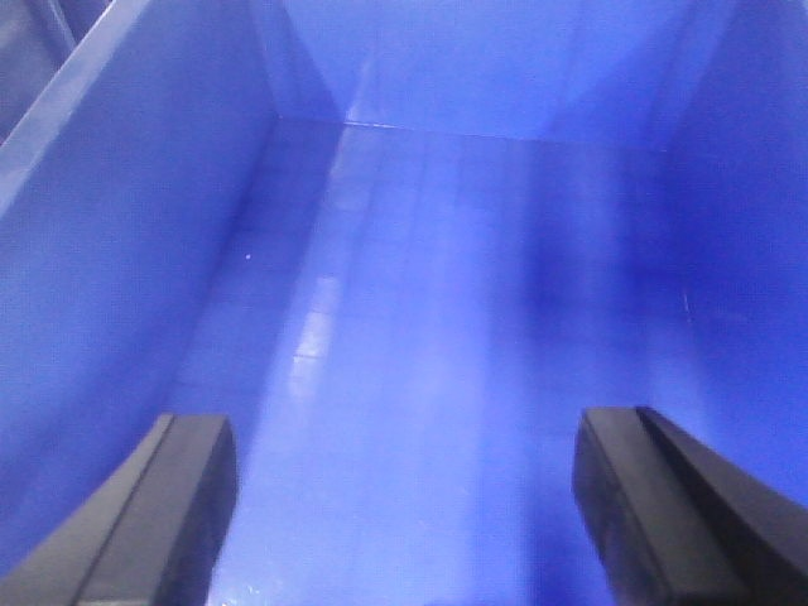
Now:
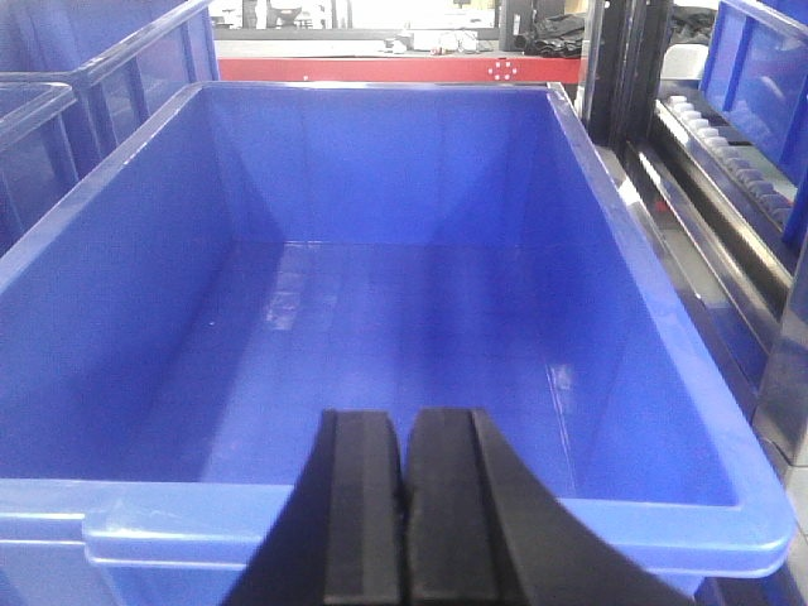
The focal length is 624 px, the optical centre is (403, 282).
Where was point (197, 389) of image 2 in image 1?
[228, 368]
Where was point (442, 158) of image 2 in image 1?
[580, 23]
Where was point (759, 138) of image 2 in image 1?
out of view
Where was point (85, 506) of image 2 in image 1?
out of view
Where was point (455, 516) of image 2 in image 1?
on the gripper
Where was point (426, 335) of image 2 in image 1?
[530, 299]
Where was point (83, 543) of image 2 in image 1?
out of view
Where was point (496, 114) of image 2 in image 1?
out of view
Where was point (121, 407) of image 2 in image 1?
[126, 419]
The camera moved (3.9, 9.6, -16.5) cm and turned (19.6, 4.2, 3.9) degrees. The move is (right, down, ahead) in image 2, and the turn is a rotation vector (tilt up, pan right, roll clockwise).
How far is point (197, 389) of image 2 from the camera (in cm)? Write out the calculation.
Match in image 1: (228, 368)
Lens distortion: small
With the camera's turn undone = (228, 368) rotated by (-19.6, -4.2, -3.9) degrees = (168, 628)
Shift in y = 628 - 389 = 239 px
Pixels from centre = 628 - 282 = 346 px
Depth = (focal length · move down - pixels from centre · move ahead) / shift = (624 · 9.6 - 346 · (-16.5)) / 239 = (5990.4 - (-5709)) / 239 = 11699.4 / 239 = 49.0 cm
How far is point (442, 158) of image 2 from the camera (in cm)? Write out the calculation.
Match in image 1: (580, 23)
Lens distortion: small
With the camera's turn undone = (580, 23) rotated by (-19.6, -4.2, -3.9) degrees = (510, 243)
Shift in y = 243 - 158 = 85 px
Pixels from centre = 243 - 282 = -39 px
Depth = (focal length · move down - pixels from centre · move ahead) / shift = (624 · 9.6 - (-39) · (-16.5)) / 85 = (5990.4 - 643.5) / 85 = 5346.9 / 85 = 62.9 cm
